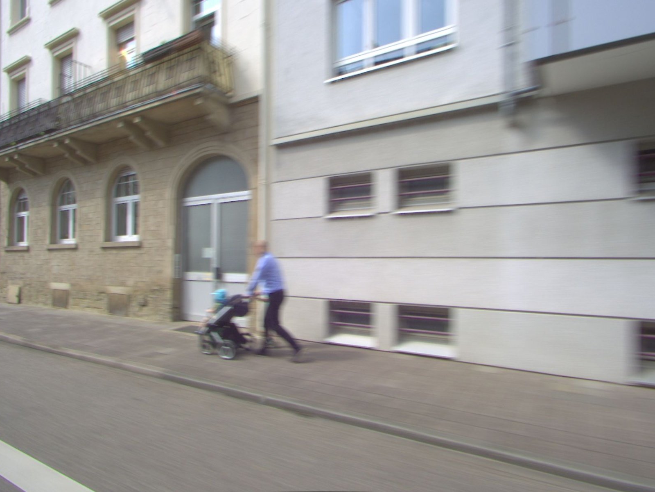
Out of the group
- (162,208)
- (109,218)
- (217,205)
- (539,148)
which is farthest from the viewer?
(109,218)

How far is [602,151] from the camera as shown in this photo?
4973mm

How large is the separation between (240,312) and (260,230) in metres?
2.10

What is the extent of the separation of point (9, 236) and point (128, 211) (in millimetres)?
6752

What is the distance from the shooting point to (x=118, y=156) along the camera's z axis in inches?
410

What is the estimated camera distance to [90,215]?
36.4 feet

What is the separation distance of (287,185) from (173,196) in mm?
3316

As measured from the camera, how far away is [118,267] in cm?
1029

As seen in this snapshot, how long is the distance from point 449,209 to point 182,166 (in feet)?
19.9

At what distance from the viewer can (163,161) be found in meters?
9.45

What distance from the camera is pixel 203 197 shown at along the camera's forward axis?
9.01 metres

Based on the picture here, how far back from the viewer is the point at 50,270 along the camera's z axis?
12184 mm

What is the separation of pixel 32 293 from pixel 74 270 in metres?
2.66

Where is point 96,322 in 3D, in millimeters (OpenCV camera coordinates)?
(-5473, 1730, 9439)

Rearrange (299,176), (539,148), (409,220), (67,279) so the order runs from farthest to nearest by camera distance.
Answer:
1. (67,279)
2. (299,176)
3. (409,220)
4. (539,148)

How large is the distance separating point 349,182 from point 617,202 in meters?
3.80

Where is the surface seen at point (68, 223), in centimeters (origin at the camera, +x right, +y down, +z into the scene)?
(-826, -70, 1272)

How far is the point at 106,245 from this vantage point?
34.4ft

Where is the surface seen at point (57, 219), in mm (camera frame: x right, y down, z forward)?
(-8400, -791, 12422)

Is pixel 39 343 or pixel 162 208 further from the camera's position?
pixel 162 208

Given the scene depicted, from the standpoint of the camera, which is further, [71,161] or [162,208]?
[71,161]

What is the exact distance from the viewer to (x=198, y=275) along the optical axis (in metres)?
8.99

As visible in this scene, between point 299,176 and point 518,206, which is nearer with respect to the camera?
point 518,206
